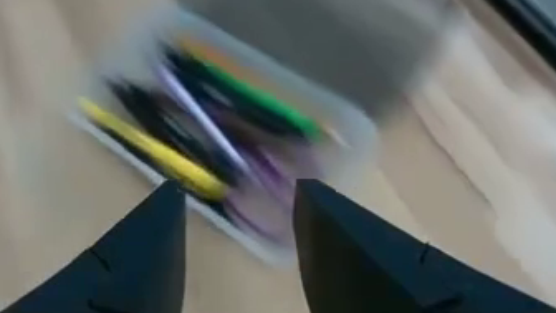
Q: What depth does the camera see point (215, 254) at? I need it in cm. Answer in JSON.
A: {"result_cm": 37.5}
Q: Point (199, 131) is how far from the camera? I need it in cm. Answer in JSON.
A: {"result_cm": 40.6}
Q: How far do you reckon point (215, 98) is from point (199, 131)? I need it in cm. Answer in JSON.
A: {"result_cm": 3.2}
Q: Which is nearest the camera out of point (249, 199) and point (167, 4)? Answer in JSON.
A: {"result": "point (249, 199)"}
